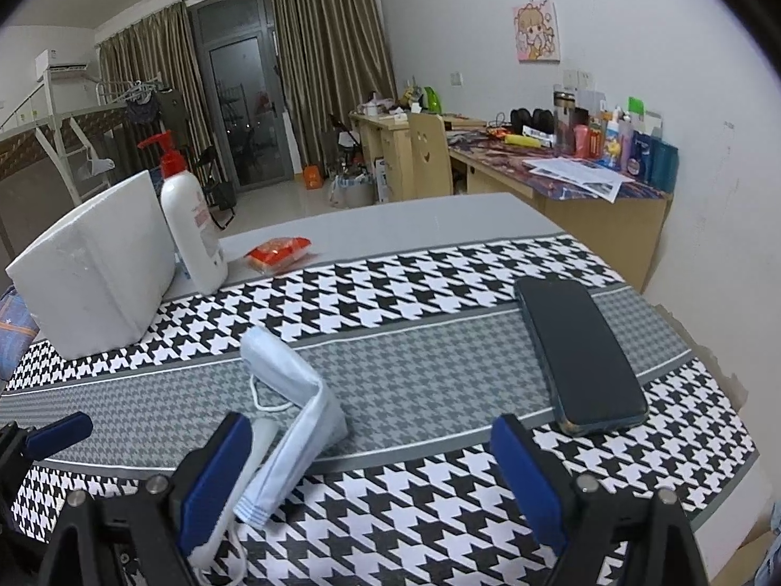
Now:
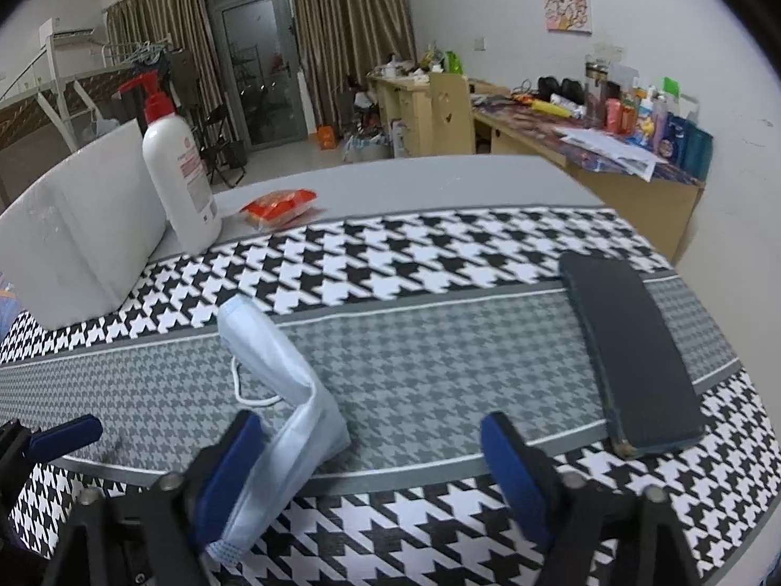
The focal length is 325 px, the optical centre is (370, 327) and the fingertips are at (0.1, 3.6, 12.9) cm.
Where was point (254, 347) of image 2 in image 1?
[275, 364]
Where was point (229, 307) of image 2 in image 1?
[250, 334]
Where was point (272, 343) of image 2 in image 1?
[290, 360]
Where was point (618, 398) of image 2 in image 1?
[560, 389]
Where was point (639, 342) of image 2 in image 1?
[582, 345]
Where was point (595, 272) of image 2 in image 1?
[547, 292]
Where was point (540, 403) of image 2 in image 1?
[495, 397]
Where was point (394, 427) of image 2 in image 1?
[381, 420]
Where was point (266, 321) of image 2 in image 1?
[282, 344]
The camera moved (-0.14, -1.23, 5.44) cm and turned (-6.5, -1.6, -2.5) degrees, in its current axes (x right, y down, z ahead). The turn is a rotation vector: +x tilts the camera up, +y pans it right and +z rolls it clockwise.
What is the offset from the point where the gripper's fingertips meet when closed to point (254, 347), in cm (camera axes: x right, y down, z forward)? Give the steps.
Match in image 1: (275, 364)
Lens distortion: small
Without the rotation = (275, 364) rotated by (6.5, 1.6, 2.5) degrees = (285, 323)
Shift in x = 285 - 254 = 31 px
Pixels from centre = 285 - 370 = -85 px
Depth = (focal length * move right - pixels from centre * move ahead) / shift = (325 * (-0.14) - (-85) * 5.44) / 31 = (-45.5 - (-462.4)) / 31 = 416.9 / 31 = 13.4 cm
Right of the camera ~ -5.0 cm
Down from the camera ~ 0.9 cm
From the fingertips = (right, down, depth) - fingertips = (-5.0, 0.9, 13.4) - (0.1, 3.6, 12.9) = (-5.1, -2.7, 0.5) cm
If I closed now, would that point be between the fingertips? no
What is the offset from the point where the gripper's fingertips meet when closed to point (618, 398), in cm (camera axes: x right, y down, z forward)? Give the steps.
Match in image 1: (560, 389)
Lens distortion: too large to triangulate
Depth by eye ~ 13.1 cm
Right of the camera ~ 13.1 cm
Down from the camera ~ 3.7 cm
From the fingertips = (right, down, depth) - fingertips = (13.1, 3.7, 13.1) - (0.1, 3.6, 12.9) = (13.0, 0.1, 0.2) cm
If I closed now, would that point be between the fingertips? no
